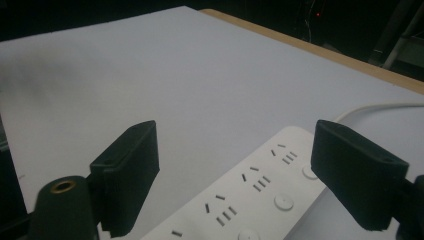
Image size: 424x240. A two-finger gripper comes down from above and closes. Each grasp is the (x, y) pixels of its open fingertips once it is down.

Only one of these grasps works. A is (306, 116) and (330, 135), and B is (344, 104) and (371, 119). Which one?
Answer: B

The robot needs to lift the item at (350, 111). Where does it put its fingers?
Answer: [[349, 106], [367, 117]]

